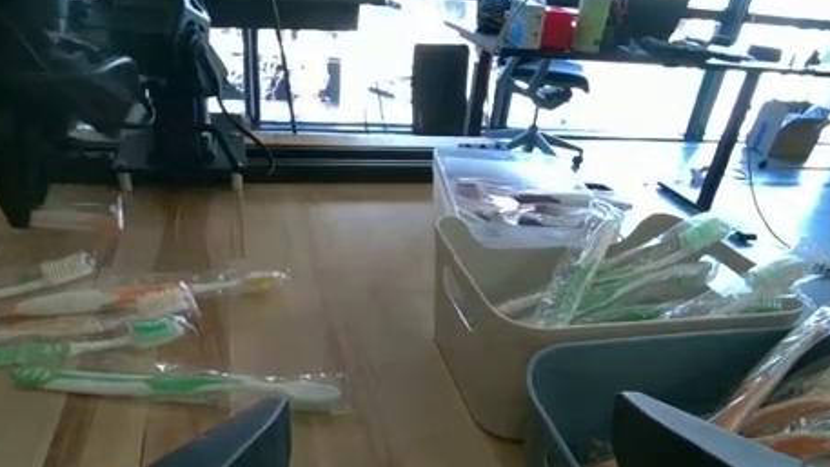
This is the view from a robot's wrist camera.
**To open up the sideways distance to the toothbrush at [151, 333], should the arm shift left or right as seen by the wrist camera?
A) right
B) left**
A)

**Scanning sideways across the image, starting from which edge, right or left, would the toothbrush at [151, 333] turn up sooner?
A) right
B) left**
B)

